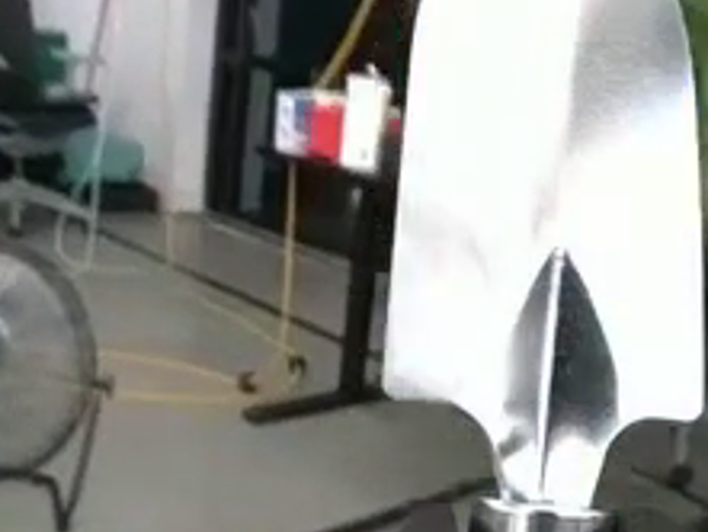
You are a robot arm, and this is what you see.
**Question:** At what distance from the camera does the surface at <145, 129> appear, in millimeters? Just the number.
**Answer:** 5158

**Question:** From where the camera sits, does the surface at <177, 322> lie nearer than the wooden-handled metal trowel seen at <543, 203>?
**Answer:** No

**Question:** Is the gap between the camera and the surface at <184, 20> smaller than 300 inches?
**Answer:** Yes

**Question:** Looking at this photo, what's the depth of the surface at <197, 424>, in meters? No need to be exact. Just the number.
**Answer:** 2.98

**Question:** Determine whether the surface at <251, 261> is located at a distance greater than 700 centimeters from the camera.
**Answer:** No

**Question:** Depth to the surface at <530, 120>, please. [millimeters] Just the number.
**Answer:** 110

